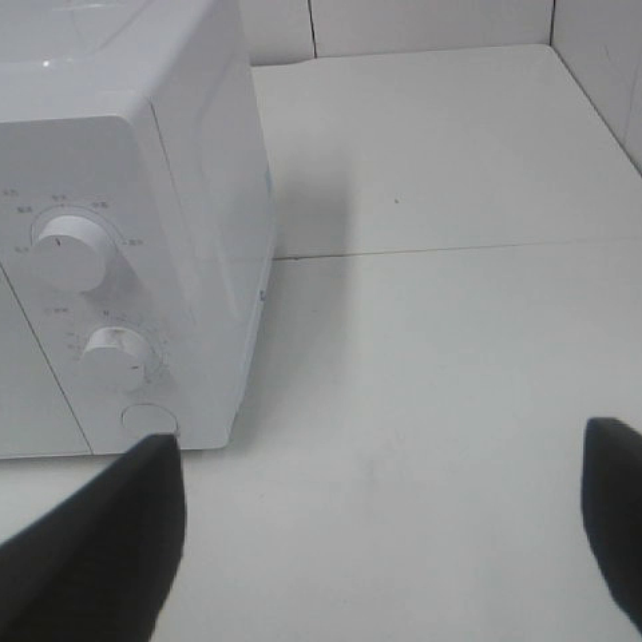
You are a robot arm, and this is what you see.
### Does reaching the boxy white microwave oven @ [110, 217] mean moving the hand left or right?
Left

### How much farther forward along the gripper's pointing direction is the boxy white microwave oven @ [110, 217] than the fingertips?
23.4 centimeters

